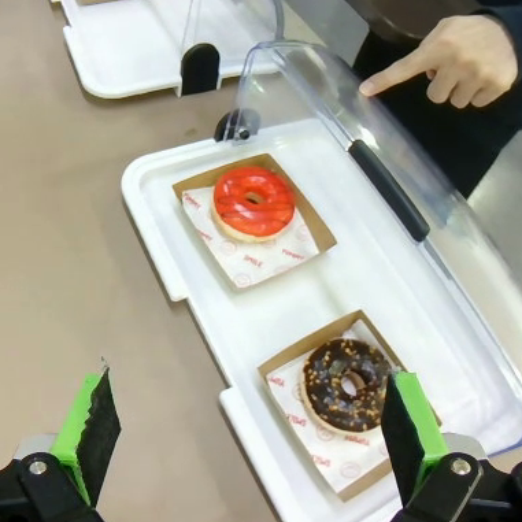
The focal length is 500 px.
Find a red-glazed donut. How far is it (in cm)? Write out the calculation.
Position in the image: (255, 204)
Opposite edges: (213, 204), (293, 204)
Span in the image = 293 - 213 = 80 px
True span ≈ 8.7 cm
Distance from the camera = focal length * true span / span in the image = 500 * 8.7 / 80 = 54.4 cm
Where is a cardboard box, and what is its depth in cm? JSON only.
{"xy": [322, 236], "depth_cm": 53.3}
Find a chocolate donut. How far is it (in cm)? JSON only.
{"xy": [343, 359], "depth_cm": 44.7}
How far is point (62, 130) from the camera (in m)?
0.588
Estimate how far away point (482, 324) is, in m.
0.321
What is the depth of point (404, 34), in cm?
47.4
